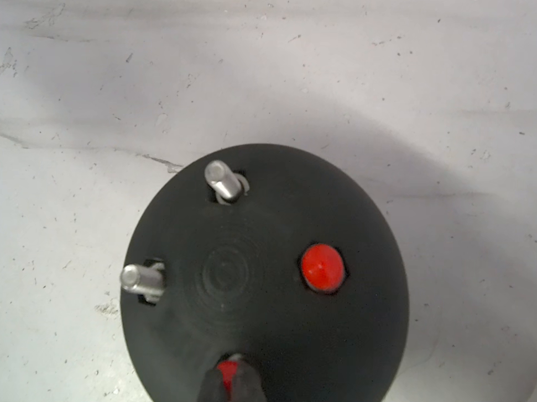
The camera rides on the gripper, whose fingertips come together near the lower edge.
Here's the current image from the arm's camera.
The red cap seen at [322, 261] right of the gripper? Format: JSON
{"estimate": true}

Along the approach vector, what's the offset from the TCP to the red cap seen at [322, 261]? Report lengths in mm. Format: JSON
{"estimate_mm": 22}

